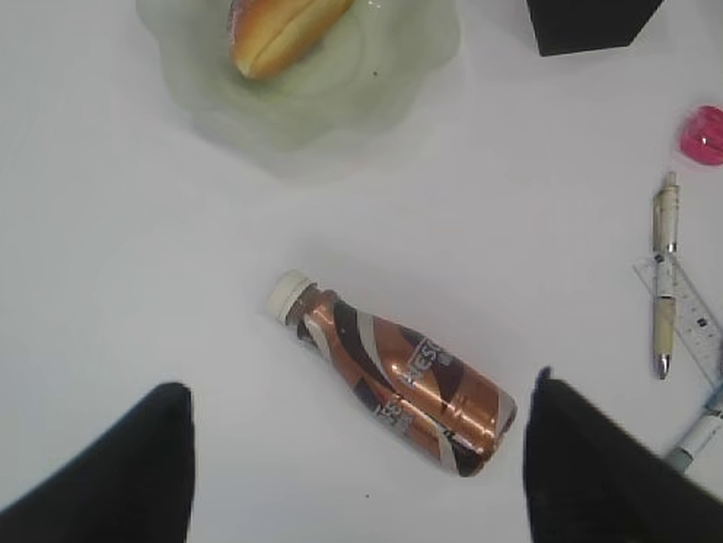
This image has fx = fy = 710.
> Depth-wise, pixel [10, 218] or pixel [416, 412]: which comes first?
Pixel [416, 412]
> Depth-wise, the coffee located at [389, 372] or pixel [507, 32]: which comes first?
The coffee located at [389, 372]
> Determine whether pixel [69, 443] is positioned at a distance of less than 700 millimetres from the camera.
Yes
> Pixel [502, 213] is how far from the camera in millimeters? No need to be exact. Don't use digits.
Five hundred ten millimetres
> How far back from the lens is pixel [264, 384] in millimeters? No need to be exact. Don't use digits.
Four hundred seventy-two millimetres
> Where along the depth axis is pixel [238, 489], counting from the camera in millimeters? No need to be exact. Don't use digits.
Four hundred fifty-six millimetres
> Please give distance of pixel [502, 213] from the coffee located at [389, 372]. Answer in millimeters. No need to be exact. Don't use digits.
One hundred fifty-six millimetres
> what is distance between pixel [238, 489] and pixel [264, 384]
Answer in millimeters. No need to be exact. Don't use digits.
Sixty-six millimetres
